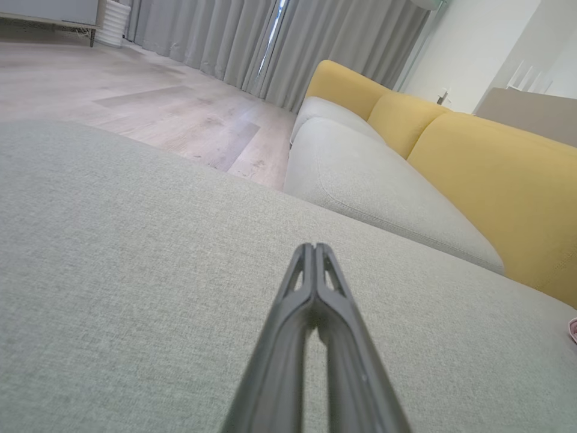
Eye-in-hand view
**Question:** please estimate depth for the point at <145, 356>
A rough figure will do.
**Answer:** 16 centimetres.

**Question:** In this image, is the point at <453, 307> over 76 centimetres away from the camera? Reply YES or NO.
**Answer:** NO.

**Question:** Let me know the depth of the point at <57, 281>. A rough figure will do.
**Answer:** 18 centimetres.

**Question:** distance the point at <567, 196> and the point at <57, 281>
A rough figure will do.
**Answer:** 98 centimetres.

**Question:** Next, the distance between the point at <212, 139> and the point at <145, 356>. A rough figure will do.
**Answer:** 162 centimetres.

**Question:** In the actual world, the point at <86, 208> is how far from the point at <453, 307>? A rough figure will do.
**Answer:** 37 centimetres.

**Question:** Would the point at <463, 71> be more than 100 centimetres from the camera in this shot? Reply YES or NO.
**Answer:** YES.

